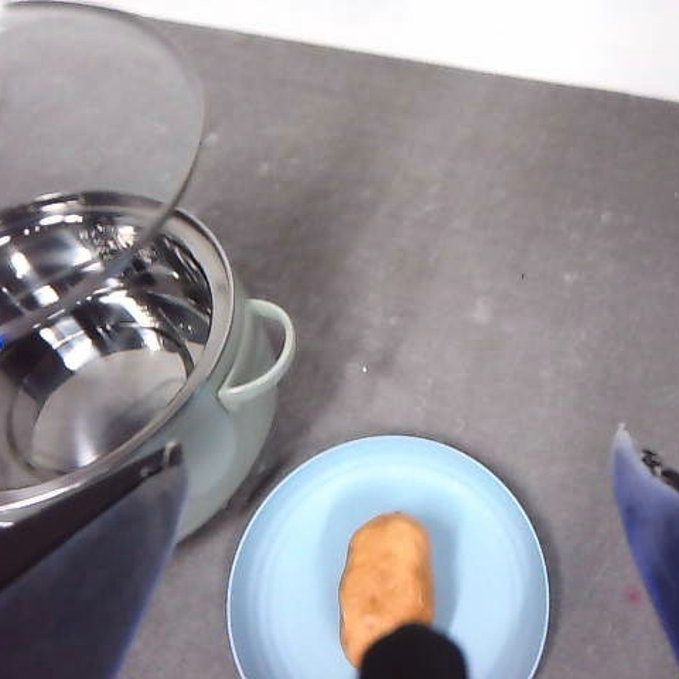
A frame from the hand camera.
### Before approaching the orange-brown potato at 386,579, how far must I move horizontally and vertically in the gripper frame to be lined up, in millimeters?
Left by 9 millimeters, then down by 193 millimeters

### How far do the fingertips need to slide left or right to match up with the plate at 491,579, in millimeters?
Right by 59 millimeters

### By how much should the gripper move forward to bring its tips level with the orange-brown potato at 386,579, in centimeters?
18.0 centimeters

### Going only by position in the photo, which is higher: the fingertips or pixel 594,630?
The fingertips

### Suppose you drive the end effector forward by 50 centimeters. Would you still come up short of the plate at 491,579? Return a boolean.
False

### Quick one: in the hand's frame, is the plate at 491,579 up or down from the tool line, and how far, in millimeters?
Down by 229 millimeters

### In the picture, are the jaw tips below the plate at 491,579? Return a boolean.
False

